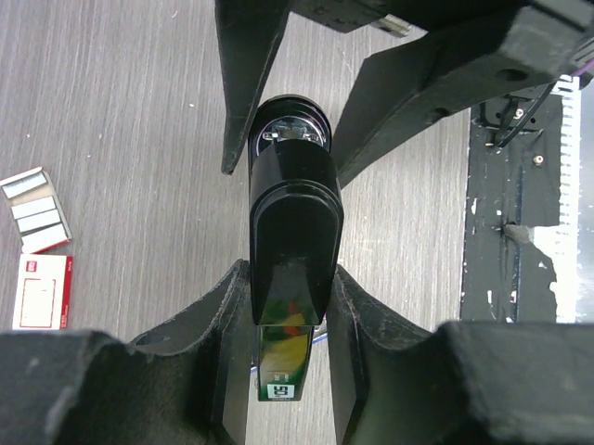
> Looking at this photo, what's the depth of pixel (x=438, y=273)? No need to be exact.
About 37 centimetres from the camera.
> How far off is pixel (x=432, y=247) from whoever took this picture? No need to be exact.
Approximately 37 centimetres.
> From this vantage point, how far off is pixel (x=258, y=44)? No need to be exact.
Roughly 11 centimetres.
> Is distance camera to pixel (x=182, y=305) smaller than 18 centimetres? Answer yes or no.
No.
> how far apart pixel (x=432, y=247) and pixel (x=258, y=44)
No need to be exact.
Approximately 31 centimetres.
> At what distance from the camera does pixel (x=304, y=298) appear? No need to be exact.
10 centimetres or so.
